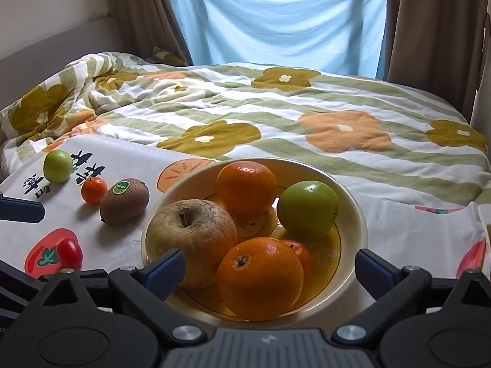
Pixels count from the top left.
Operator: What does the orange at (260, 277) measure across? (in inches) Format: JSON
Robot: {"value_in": 2.1}
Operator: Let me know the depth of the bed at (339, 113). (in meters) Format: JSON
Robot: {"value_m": 0.882}
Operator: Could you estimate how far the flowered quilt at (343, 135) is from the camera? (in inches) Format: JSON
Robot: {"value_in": 30.5}
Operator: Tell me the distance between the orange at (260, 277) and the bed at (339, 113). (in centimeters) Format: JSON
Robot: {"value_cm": 81.6}
